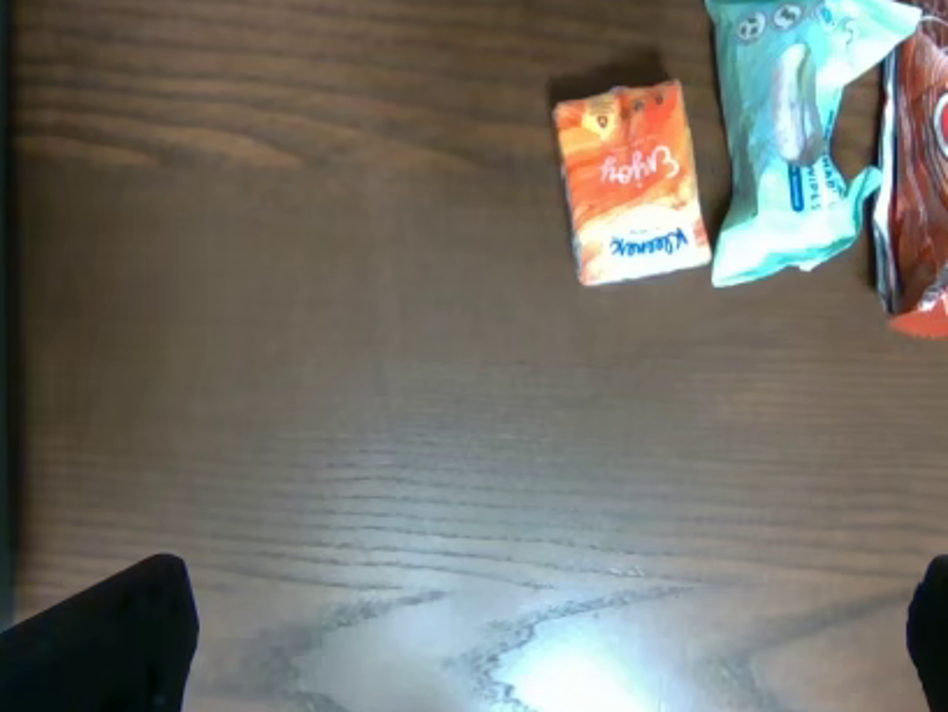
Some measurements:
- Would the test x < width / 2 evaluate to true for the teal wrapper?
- no
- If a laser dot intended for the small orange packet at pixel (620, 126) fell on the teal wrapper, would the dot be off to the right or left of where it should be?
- right
